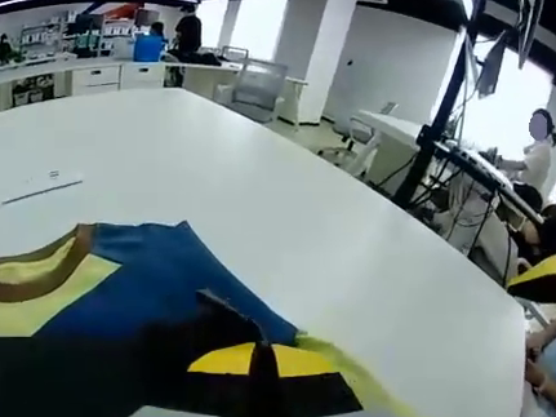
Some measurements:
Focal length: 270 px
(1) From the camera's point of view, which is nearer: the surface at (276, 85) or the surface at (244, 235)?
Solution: The surface at (244, 235)
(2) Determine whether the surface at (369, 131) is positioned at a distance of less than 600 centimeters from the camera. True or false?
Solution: True
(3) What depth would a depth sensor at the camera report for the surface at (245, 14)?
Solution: 477.1 centimeters
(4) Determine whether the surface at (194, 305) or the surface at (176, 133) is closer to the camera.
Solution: The surface at (194, 305)
